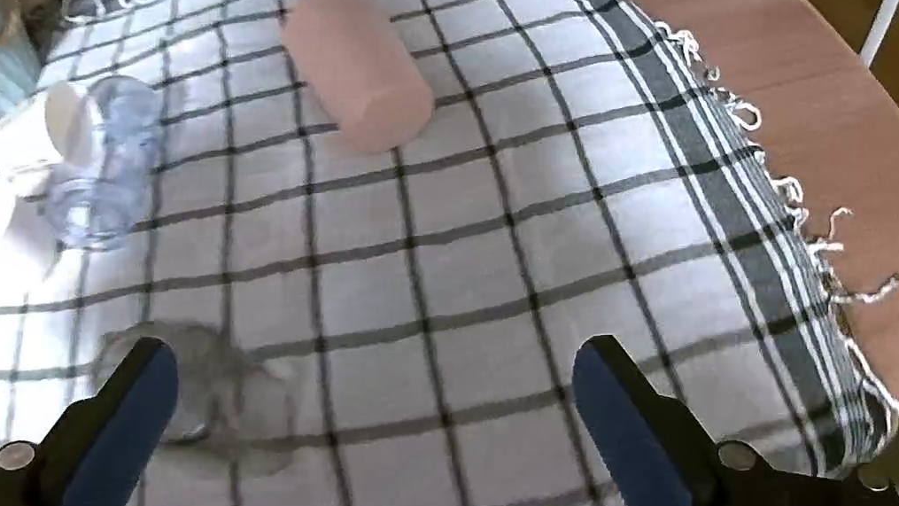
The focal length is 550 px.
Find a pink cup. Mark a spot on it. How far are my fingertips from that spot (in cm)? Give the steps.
Where the fingertips would meet: pixel (378, 343), depth: about 12.9 cm
Pink cup: pixel (344, 45), depth: about 33.5 cm
Forward = object depth - fingertip depth = 33.5 - 12.9 = 20.6 cm
Right of the fingertips: about -1.9 cm
Down from the fingertips: about -12.9 cm
Total distance = sqrt(forward^2 + right^2 + down^2) = sqrt(20.6^2 + (-1.9)^2 + (-12.9)^2) = 24.4 cm
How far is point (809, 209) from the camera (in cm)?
26.4
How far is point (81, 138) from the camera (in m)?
0.342
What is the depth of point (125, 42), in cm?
51.2
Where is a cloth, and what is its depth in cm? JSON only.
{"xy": [580, 189], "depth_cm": 30.7}
